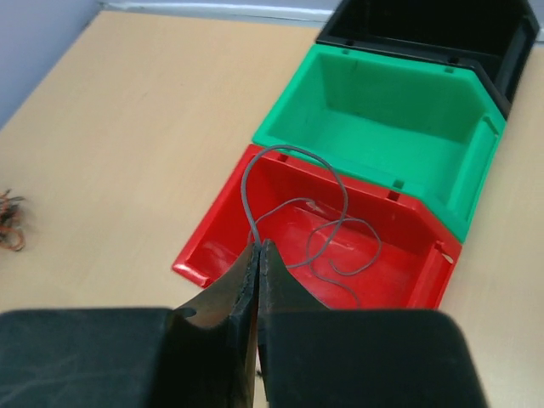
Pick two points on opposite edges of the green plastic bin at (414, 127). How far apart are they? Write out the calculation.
Real span ≈ 18.0 cm
Edge pixels: (295, 74), (489, 167)
Span in pixels = √((489 − 295)² + (167 − 74)²) = 215 px
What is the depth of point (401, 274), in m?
0.279
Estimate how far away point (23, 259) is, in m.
0.383
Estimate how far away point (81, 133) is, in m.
0.458
